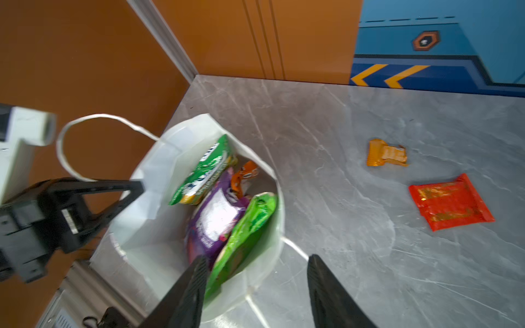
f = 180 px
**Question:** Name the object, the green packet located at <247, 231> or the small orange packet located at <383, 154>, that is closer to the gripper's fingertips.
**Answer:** The green packet

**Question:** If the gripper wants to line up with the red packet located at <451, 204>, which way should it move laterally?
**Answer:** Right

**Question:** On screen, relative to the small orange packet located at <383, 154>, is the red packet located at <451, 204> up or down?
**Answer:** Down

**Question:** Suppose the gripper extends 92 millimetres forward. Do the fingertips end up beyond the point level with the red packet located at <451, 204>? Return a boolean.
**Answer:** False

